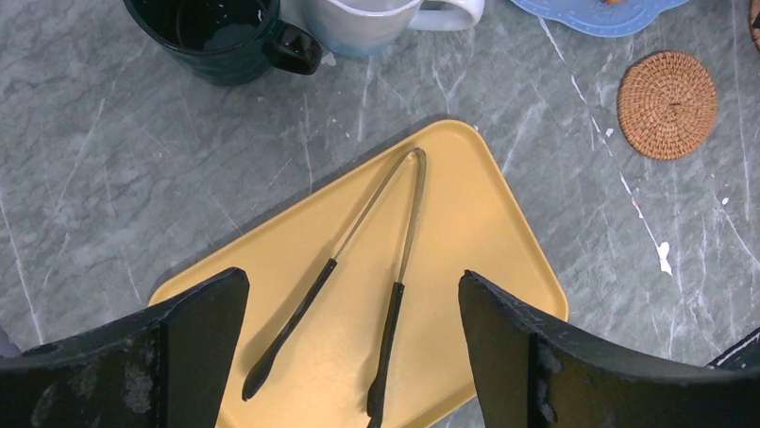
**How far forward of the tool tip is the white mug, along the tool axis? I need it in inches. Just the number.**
7.3

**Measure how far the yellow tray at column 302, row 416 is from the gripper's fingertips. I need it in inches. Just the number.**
9.7

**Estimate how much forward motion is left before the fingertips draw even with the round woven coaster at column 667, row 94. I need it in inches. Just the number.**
9.9

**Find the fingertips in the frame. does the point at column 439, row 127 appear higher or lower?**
higher

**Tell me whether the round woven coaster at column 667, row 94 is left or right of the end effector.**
right

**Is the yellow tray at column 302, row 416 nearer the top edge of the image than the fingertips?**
no

